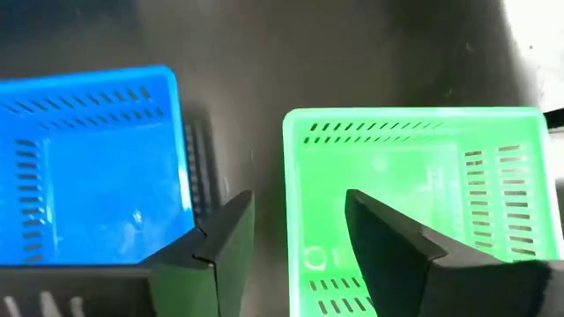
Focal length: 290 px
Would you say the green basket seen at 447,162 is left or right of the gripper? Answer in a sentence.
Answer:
Compared with the jaws, the green basket seen at 447,162 is off to the right.
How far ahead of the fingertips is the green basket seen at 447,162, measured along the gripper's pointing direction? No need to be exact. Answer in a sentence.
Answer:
Projected onto the approach axis, the distance from the fingertips to the green basket seen at 447,162 comes to 11 cm.
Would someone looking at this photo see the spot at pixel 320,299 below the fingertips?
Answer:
Yes.
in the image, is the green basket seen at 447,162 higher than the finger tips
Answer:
Yes.
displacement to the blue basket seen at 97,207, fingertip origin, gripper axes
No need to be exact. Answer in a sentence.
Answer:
Your fingertips get to the blue basket seen at 97,207 if you move the hand 13 cm to the left, 4 cm down and 7 cm forward.
